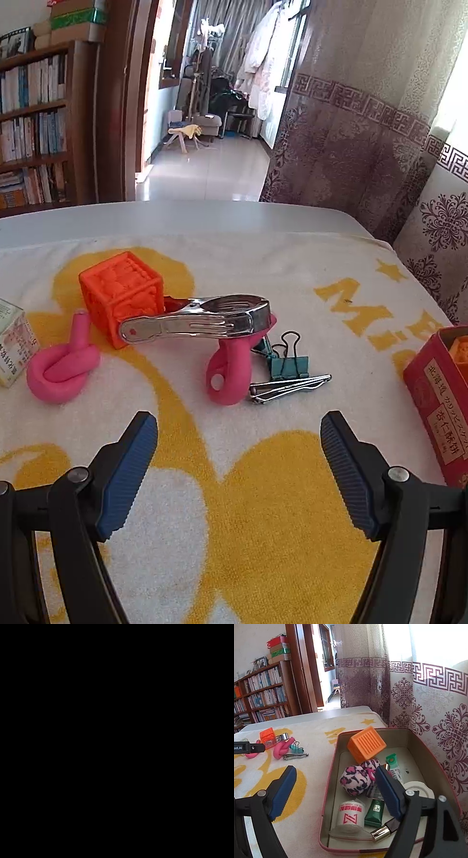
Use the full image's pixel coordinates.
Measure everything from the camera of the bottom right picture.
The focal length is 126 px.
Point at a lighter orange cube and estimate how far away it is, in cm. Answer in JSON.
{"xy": [366, 747], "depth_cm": 22.7}
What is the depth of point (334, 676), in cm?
388.3
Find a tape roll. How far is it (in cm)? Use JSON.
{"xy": [351, 814], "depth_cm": 13.4}
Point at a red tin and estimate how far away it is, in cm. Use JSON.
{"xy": [428, 761], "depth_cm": 18.2}
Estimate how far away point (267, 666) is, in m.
1.206
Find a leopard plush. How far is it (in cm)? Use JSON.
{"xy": [355, 781], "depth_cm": 18.1}
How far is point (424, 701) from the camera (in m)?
0.221
